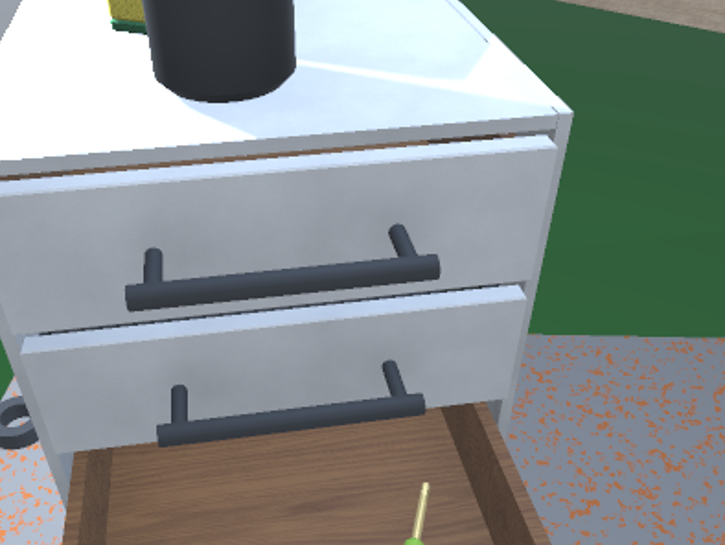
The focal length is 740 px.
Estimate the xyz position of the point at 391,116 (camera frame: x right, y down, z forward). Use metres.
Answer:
(0.012, -0.067, 0.332)

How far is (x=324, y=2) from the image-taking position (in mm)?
469

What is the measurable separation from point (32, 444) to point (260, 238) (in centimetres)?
50.5

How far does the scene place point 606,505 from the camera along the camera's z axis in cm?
66.5

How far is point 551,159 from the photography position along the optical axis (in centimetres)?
33.3

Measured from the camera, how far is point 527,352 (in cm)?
83.4

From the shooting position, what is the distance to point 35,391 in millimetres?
348

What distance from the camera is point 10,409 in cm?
72.1

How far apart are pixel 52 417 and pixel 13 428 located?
1.283 feet

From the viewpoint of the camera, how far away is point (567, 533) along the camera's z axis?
2.098 feet

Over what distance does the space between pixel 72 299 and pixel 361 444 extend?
0.23 meters

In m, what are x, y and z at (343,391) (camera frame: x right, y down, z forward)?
(-0.010, 0.063, 0.389)

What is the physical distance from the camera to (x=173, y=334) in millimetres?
347

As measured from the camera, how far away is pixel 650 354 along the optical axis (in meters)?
0.84

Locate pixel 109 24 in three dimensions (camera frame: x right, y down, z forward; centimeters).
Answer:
(-14.7, -14.3, 43.4)
